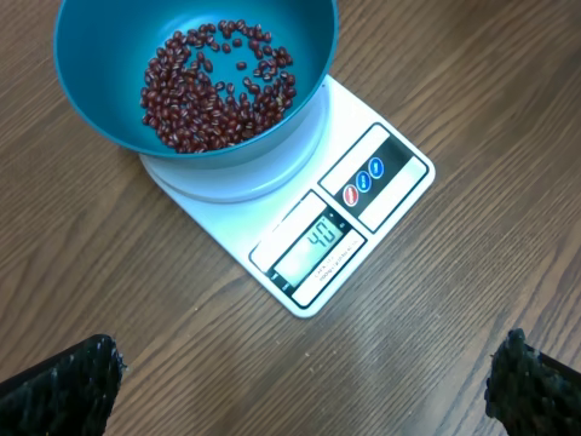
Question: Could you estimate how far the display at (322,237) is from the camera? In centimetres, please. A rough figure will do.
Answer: 28

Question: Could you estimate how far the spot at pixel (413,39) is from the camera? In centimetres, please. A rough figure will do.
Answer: 33

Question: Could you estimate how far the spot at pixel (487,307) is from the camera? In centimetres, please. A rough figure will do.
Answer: 28

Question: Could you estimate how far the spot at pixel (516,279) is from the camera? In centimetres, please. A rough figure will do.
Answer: 28

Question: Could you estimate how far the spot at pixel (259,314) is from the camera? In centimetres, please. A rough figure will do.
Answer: 29

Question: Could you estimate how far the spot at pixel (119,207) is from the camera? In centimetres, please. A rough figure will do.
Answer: 32

